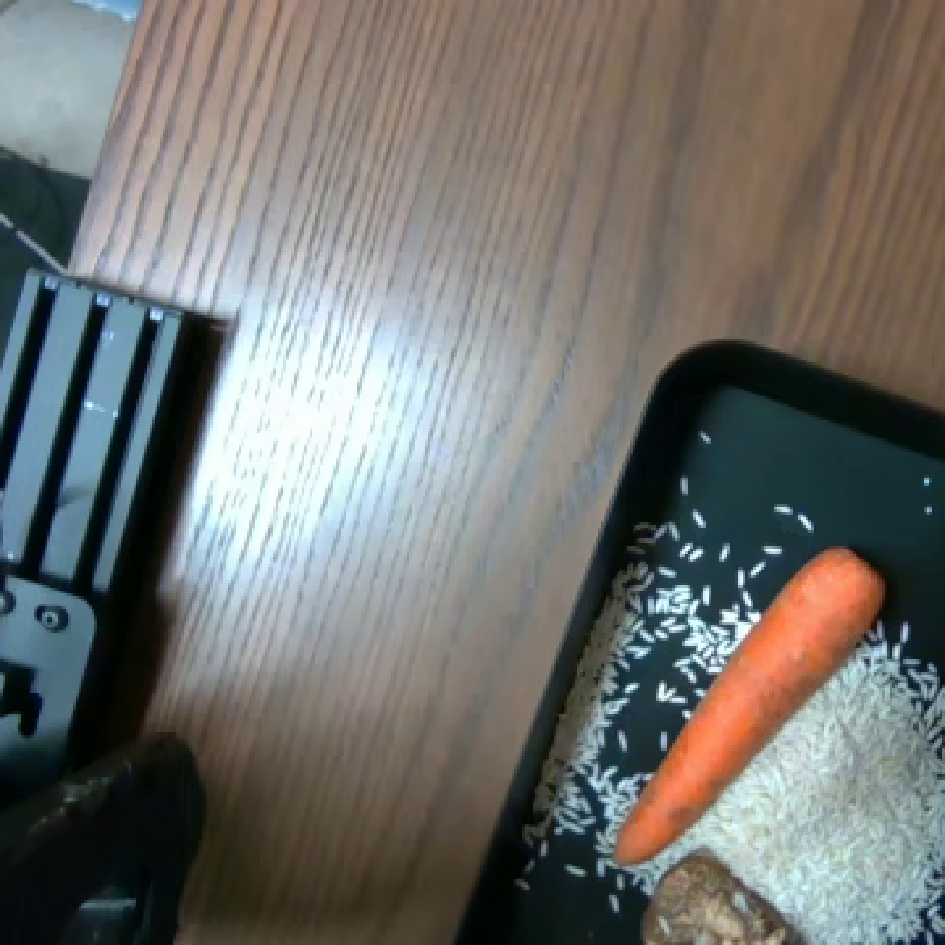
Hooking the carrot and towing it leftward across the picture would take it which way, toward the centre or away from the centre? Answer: Toward the centre
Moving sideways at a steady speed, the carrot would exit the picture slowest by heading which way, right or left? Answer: Left
